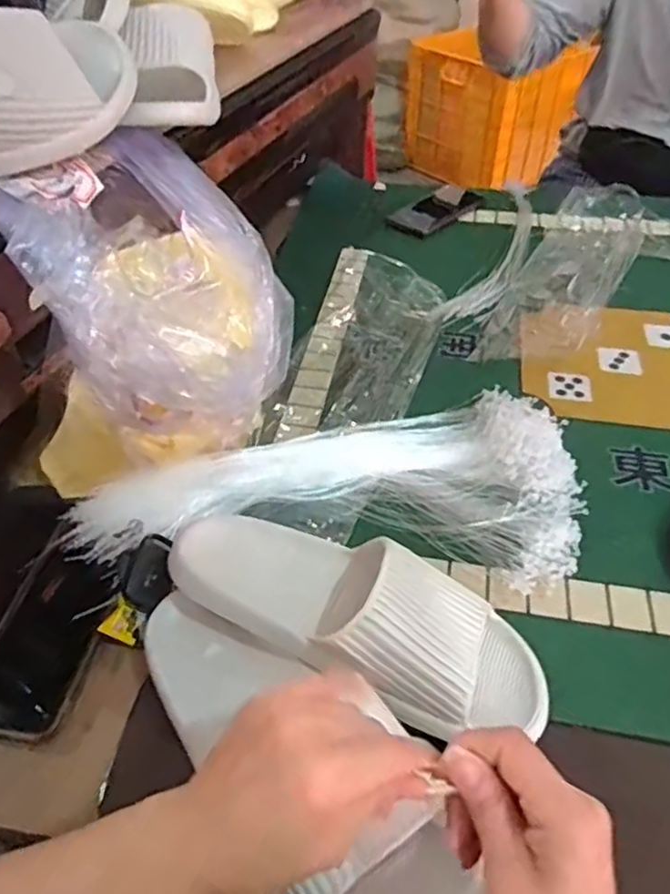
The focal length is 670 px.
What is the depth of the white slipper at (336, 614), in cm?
45.4
